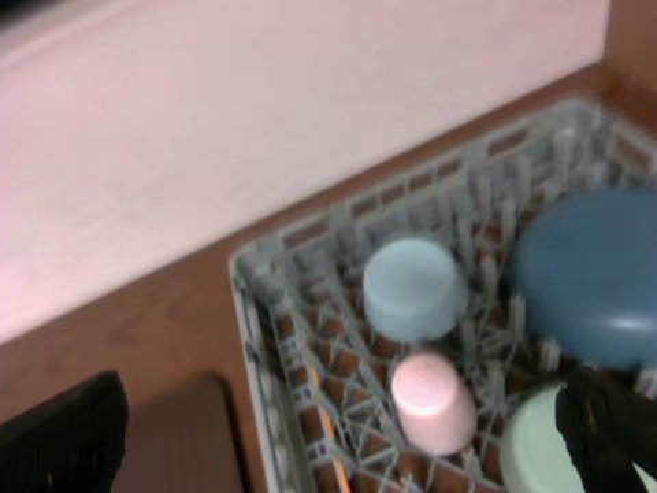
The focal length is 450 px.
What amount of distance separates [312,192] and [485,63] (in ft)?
1.08

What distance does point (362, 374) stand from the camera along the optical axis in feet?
1.65

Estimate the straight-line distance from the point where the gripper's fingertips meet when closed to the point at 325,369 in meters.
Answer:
0.44

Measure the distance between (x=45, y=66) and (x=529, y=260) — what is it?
22.40 inches

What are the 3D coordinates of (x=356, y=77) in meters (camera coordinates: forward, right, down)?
(0.619, 0.039, -0.236)

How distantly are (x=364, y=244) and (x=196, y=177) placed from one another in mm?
268

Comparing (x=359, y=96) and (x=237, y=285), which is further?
(x=359, y=96)

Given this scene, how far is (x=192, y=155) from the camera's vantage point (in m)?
0.63

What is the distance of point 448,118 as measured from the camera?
712mm

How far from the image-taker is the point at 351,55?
0.59 meters

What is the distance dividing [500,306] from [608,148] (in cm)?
23.2

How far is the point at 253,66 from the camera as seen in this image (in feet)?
1.87

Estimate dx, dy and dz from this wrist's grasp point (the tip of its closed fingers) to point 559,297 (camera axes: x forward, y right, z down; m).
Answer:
(0.305, 0.209, 0.012)

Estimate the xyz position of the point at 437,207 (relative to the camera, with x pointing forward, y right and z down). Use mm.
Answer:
(589, 145, -52)

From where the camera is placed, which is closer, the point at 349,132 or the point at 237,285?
the point at 237,285

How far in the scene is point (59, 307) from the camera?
745mm

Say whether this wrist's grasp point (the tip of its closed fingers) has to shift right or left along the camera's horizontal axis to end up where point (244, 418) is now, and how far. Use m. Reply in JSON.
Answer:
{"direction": "left", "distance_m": 0.102}

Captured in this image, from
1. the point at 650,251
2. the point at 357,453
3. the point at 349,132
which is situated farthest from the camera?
the point at 349,132

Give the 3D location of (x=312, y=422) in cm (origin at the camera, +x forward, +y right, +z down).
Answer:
(49.6, -1.7, 19.6)

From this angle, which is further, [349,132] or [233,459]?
[349,132]

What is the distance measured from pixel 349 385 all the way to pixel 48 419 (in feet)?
1.45

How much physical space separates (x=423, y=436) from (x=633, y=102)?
1.907ft

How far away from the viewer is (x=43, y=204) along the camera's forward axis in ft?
2.02

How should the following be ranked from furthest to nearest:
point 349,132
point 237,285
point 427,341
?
point 349,132
point 237,285
point 427,341

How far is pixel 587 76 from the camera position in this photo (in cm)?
70.0

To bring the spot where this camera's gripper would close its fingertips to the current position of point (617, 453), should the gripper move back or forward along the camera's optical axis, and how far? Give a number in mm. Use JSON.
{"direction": "back", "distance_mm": 24}

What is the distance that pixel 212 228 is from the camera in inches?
28.56
